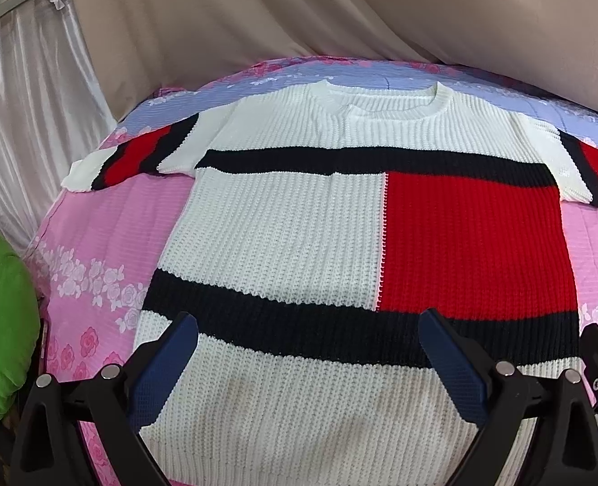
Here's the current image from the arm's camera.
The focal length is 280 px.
- what depth is pixel 339,359 at
Report lengths in centimetres.
= 18.0
- Pick the nearer of pixel 150,444 and pixel 206,251.
= pixel 150,444
- What's the z-distance of pixel 486,323 from the camera? Report lengths in centimetres.
= 17.3
- Checking: how far is pixel 361,201 from pixel 150,444? Report lengths in centimetres.
= 28.6
- Need depth of pixel 468,435 from the camera. Report lengths in centimetres.
= 13.0
- Camera distance of pixel 272,234? Report lengths in centimetres.
= 24.5
- Give me the range from the camera to pixel 361,201. Report lengths in centimetres.
= 25.2
